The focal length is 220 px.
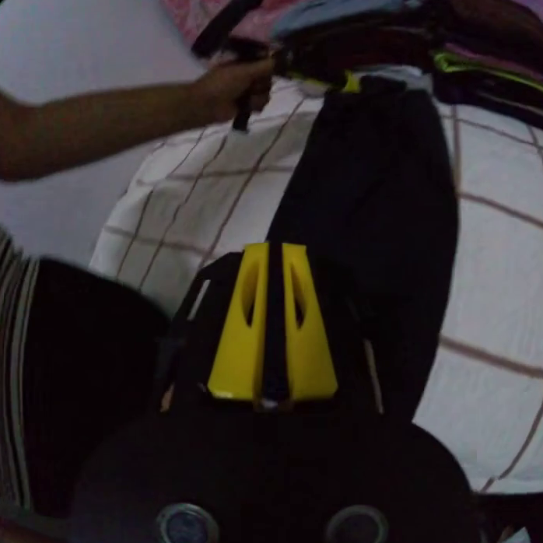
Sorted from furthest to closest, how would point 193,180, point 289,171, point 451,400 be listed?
1. point 193,180
2. point 289,171
3. point 451,400

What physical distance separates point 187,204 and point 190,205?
0.017m

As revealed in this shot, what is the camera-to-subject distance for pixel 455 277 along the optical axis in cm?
22.5

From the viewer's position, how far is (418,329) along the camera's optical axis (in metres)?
0.216

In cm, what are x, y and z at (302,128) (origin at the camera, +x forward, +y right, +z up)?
(46.4, 7.2, 35.0)

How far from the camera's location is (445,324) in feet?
0.704

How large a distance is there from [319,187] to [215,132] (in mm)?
551

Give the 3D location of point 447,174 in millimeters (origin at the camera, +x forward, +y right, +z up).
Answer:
(232, 253, 142)

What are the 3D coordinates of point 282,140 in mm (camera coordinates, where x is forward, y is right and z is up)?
(475, 25, 319)

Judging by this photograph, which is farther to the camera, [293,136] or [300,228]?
[293,136]

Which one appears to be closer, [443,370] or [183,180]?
[443,370]

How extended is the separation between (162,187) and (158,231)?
19.6 centimetres

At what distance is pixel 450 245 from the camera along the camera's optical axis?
0.711ft

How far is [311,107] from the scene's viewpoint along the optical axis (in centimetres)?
48.9

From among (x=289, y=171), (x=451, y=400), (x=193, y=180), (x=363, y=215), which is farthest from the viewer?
(x=193, y=180)

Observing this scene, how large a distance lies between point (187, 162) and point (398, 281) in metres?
0.714

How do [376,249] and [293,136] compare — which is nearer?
[376,249]

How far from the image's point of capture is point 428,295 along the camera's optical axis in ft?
0.724

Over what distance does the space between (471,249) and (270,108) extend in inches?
26.07

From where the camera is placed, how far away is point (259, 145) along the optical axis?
1.672 feet

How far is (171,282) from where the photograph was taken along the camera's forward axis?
1.520ft

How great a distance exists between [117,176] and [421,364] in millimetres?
1092

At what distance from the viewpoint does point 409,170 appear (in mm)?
260
